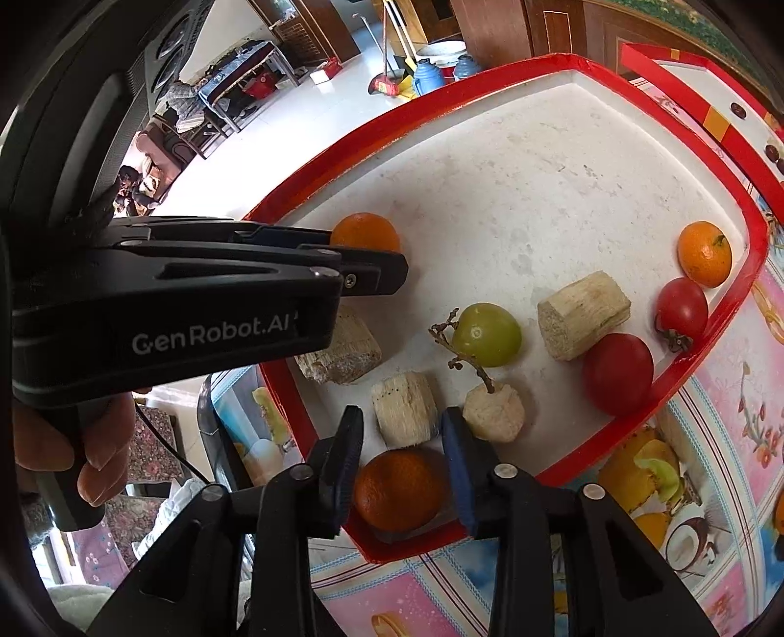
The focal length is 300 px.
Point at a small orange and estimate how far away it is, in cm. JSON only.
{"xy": [368, 231], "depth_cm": 12.8}
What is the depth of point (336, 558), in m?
0.125
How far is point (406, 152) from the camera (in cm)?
17.2
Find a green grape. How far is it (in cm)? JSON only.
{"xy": [488, 332], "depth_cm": 10.9}
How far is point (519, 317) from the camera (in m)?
0.128
